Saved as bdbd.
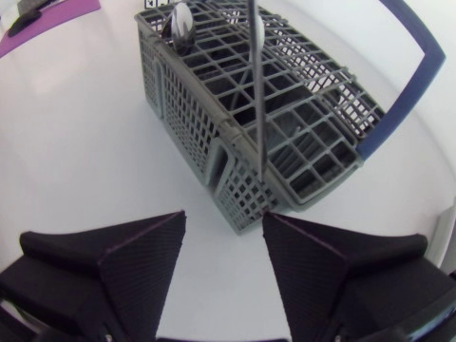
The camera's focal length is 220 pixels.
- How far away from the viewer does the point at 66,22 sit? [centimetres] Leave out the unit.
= 32.1
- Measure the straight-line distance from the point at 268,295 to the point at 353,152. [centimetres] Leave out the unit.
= 15.4
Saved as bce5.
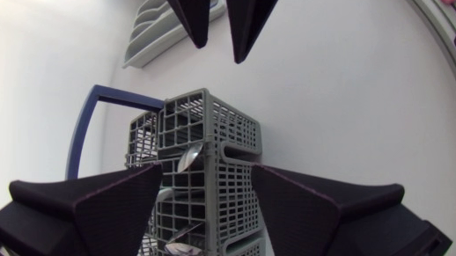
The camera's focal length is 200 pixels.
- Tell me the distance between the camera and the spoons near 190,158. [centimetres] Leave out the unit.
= 16.7
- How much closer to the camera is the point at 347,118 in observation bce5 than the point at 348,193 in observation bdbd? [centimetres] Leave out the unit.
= 4.2
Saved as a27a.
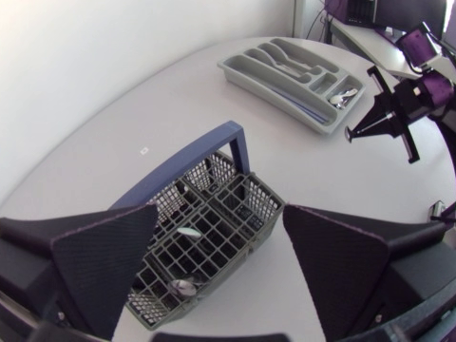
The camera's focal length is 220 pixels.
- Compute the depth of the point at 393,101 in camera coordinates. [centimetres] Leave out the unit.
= 23.8
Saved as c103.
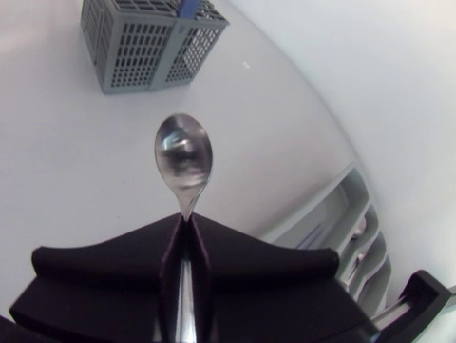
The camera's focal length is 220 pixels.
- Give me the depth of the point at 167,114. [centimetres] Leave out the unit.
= 26.6
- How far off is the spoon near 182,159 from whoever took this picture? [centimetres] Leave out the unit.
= 9.4
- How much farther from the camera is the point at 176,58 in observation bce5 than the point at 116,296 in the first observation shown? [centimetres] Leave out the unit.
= 39.1
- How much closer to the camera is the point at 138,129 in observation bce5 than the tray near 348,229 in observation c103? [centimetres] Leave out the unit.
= 7.1
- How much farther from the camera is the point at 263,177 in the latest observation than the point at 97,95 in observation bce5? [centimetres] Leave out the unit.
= 16.3
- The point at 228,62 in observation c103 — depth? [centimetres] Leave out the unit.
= 40.7
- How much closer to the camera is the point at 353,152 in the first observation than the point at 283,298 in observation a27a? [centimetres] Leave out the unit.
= 16.4
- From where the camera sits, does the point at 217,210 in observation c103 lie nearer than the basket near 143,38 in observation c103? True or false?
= false
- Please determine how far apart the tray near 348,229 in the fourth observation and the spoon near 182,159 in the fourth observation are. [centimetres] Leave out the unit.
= 32.2
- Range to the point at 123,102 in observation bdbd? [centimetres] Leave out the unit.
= 24.9
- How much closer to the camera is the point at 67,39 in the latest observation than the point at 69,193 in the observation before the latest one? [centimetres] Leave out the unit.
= 18.6
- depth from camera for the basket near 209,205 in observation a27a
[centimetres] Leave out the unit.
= 25.2
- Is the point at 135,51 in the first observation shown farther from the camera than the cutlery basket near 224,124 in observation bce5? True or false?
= true
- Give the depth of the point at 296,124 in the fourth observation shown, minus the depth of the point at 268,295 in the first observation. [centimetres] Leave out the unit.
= 24.5
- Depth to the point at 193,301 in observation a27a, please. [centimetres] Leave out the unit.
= 19.9
